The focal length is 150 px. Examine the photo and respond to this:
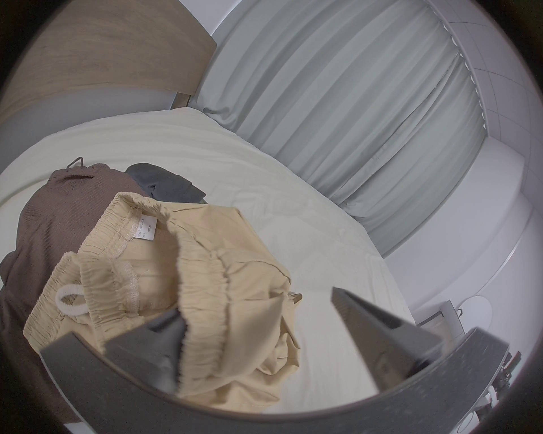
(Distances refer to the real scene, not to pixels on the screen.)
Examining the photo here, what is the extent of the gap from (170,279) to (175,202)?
0.116 meters

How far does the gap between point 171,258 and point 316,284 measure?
32.0cm

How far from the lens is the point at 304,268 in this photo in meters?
0.354

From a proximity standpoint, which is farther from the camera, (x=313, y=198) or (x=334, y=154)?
(x=334, y=154)

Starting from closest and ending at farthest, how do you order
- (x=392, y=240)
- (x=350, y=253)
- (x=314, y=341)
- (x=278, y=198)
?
(x=314, y=341)
(x=278, y=198)
(x=350, y=253)
(x=392, y=240)

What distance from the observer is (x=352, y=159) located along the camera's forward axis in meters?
1.091

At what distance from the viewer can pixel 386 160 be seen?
39.53 inches

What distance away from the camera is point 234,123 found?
3.021 ft

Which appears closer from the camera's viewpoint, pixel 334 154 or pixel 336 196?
pixel 334 154

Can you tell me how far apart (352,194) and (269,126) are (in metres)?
0.981

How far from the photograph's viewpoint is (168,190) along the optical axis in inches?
7.88

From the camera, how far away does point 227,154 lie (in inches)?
22.09

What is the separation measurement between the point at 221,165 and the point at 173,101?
73.0 cm

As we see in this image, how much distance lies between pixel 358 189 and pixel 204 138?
4.402 ft

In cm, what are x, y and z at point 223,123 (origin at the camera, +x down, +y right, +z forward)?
(-65.7, -33.6, 89.6)

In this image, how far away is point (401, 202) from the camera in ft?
4.100

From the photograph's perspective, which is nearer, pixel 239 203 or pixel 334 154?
pixel 239 203

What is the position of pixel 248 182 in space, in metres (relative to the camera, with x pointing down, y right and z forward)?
(-0.122, -0.081, 0.499)

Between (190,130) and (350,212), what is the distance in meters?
1.443

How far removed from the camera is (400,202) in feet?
4.113

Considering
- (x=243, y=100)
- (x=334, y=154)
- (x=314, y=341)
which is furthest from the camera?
(x=334, y=154)

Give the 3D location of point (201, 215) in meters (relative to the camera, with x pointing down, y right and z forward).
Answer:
(-0.003, -0.100, 0.196)

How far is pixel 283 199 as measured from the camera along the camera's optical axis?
59.0 centimetres
